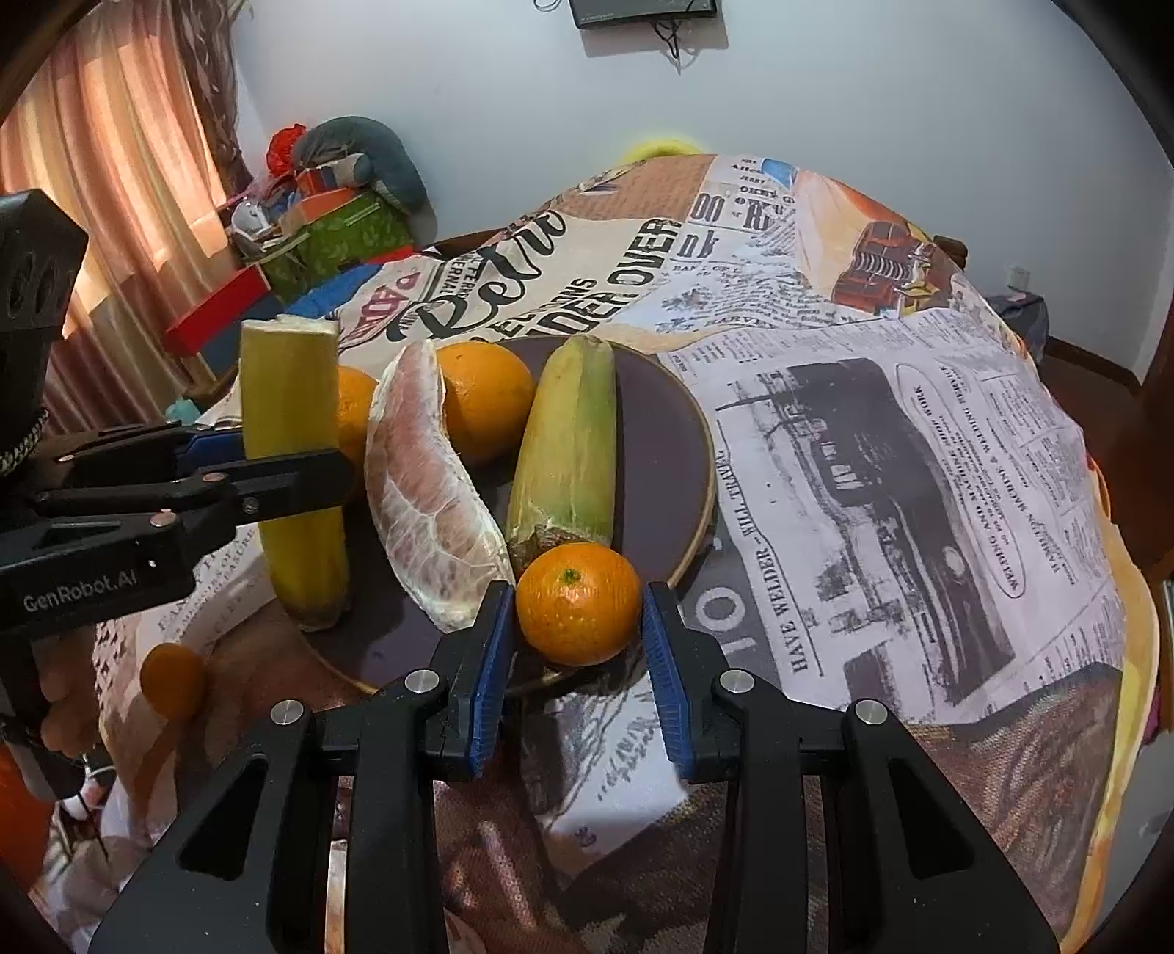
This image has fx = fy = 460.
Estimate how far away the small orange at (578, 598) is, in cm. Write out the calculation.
Physical size ≈ 3.2 cm
Edges: (578, 543), (578, 665)
Size in the image = 665 - 543 = 122 px
Depth = focal length * physical size / size in the image = 460 * 3.2 / 122 = 12.1 cm
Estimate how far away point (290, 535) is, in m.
0.132
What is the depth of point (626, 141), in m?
1.073
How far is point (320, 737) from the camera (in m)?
0.064
